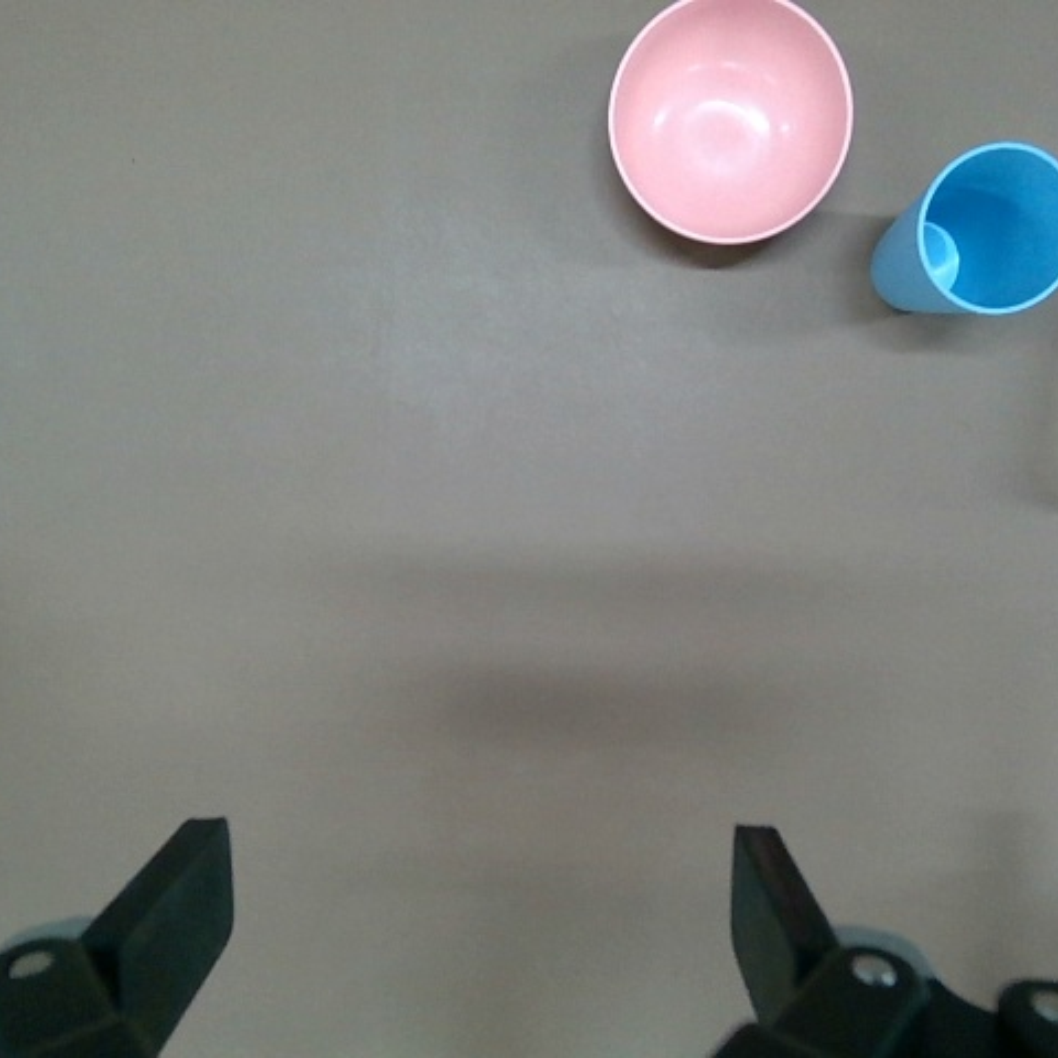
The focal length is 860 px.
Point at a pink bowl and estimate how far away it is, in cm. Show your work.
Pixel: (732, 98)
Endpoints: (609, 122), (851, 122)
Span in pixels = 851 - 609 = 242 px
Real span ≈ 13.6 cm
Depth = focal length · real span / span in pixels = 860 · 13.6 / 242 = 48.3 cm
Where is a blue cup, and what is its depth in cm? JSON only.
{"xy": [988, 243], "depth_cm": 49.8}
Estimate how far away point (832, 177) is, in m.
0.476
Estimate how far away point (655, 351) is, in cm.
54.3
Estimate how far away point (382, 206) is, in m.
0.534
